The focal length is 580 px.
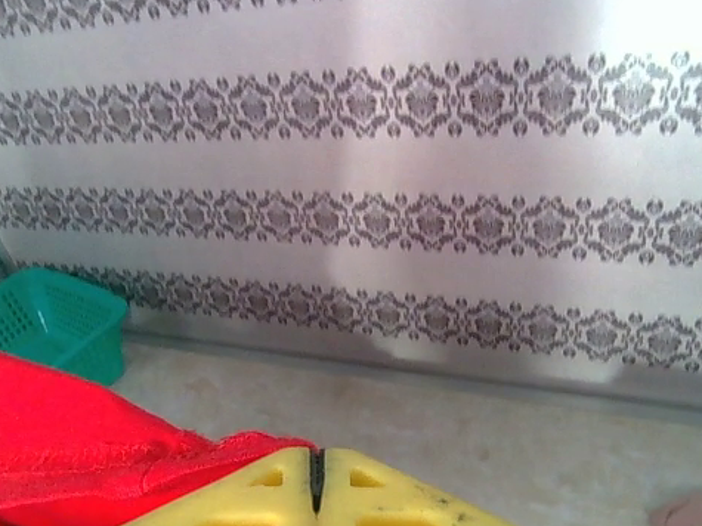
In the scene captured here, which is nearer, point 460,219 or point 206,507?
point 206,507

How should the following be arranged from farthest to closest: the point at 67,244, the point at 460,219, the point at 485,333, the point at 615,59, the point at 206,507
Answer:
the point at 67,244, the point at 485,333, the point at 460,219, the point at 615,59, the point at 206,507

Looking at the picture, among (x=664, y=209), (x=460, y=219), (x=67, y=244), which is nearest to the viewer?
(x=664, y=209)

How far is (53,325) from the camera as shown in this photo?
2.882 ft

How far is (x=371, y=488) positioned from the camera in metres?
0.08

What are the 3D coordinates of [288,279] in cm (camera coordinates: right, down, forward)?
(-7.9, 2.2, 73.6)

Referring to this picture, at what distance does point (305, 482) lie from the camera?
3.06 inches

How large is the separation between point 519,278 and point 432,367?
176 mm

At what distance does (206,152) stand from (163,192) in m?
0.10

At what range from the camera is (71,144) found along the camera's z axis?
71.6 cm

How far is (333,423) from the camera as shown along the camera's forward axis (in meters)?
0.68

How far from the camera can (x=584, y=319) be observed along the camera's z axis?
0.64m

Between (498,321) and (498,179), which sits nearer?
(498,179)

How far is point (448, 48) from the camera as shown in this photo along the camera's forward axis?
0.52m

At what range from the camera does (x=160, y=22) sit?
0.58 metres

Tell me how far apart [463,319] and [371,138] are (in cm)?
24.2

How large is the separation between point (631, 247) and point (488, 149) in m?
0.17

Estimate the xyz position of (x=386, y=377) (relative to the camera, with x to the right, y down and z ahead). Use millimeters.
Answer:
(43, 143, 729)

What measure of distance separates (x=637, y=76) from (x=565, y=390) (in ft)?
1.17

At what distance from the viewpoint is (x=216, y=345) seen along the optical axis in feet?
2.71

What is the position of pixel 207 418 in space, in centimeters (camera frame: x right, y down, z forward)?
(-17.7, 19.2, 70.7)

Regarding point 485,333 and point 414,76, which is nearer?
point 414,76

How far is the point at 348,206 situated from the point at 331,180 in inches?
1.33
